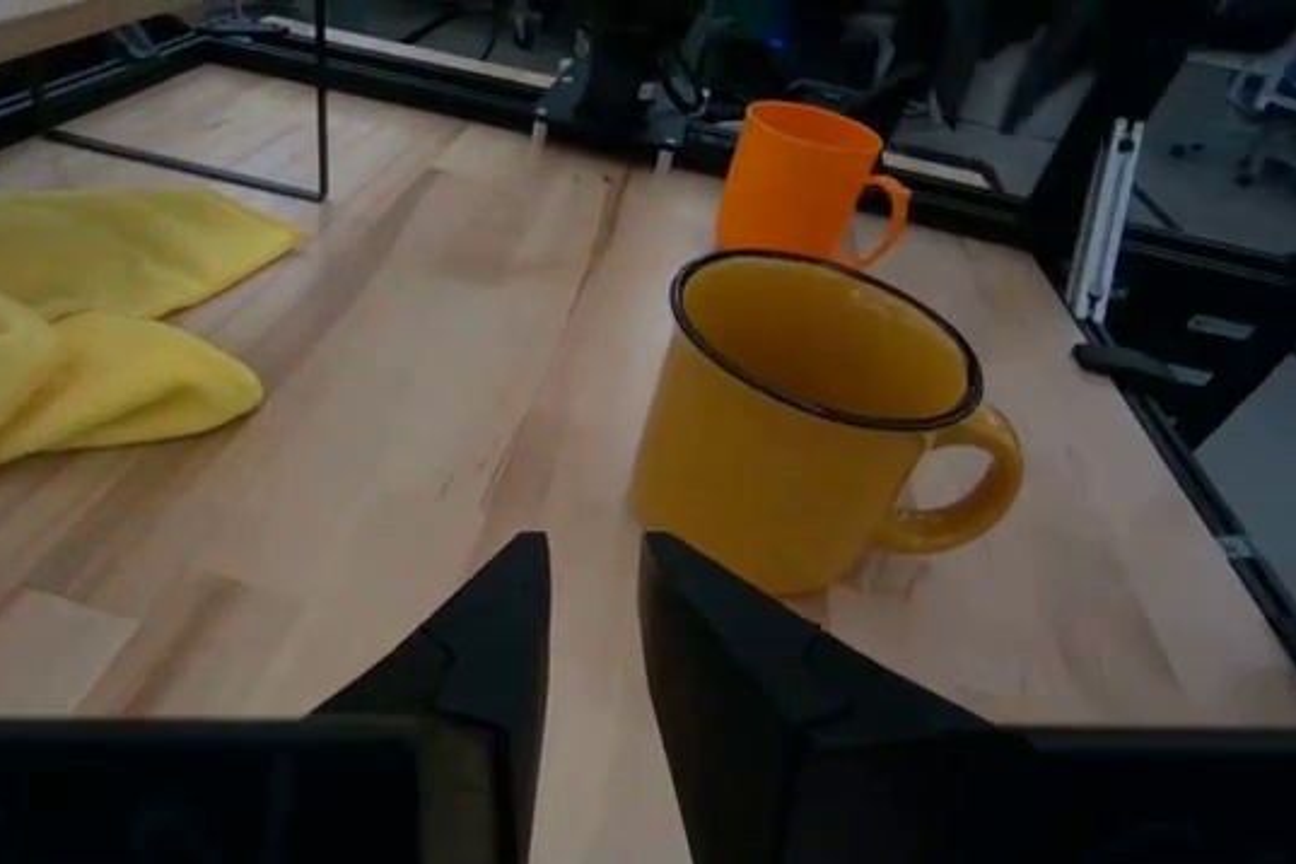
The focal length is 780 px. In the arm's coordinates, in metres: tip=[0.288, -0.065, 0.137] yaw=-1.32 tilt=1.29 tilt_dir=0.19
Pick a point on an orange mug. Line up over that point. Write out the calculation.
Orange mug: at (807, 153)
Where the gripper would land: below the image
Gap right in the image ~ 0.162 m
Gap up in the image ~ 0.407 m
Image right, in the arm's axes = (cos(yaw), sin(yaw)) = (cos(-1.32), sin(-1.32)) = (0.248, -0.969)
Image up, in the arm's axes = (-sin(yaw), cos(yaw)) = (0.969, 0.248)
Move = gap right * image right + gap up * image up = 0.162 * (0.248, -0.969) + 0.407 * (0.969, 0.248) = (0.435, -0.056) m
New position = tip + move = (0.288, -0.065) + (0.435, -0.056) = (0.723, -0.121) m
Length of the move = sqrt(0.435**2 + (-0.056)**2) = 0.439 m
Lined up before the move (within 0.02 m)? 0.439 >= 0.02, so no
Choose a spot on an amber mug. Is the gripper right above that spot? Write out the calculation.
Amber mug: at (802, 413)
Where the gripper would land: below the image
Gap right in the image ~ 0.083 m
Gap up in the image ~ 0.128 m
Image right, in the arm's axes = (cos(yaw), sin(yaw)) = (cos(-1.32), sin(-1.32)) = (0.248, -0.969)
Image up, in the arm's axes = (-sin(yaw), cos(yaw)) = (0.969, 0.248)
Move = gap right * image right + gap up * image up = 0.083 * (0.248, -0.969) + 0.128 * (0.969, 0.248) = (0.145, -0.049) m
New position = tip + move = (0.288, -0.065) + (0.145, -0.049) = (0.433, -0.114) m
Length of the move = sqrt(0.145**2 + (-0.049)**2) = 0.153 m
Lined up (within 0.02 m)? 0.153 >= 0.02, so no
